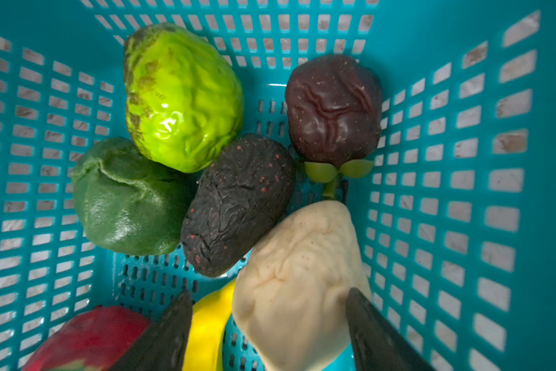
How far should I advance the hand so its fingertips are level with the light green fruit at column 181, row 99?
Roughly 55 mm
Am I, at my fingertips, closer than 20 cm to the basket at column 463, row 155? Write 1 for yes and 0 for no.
1
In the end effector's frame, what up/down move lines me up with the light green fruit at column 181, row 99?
Up 72 mm
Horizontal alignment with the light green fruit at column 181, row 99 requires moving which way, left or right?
Left
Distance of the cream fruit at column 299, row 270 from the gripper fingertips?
Roughly 19 mm
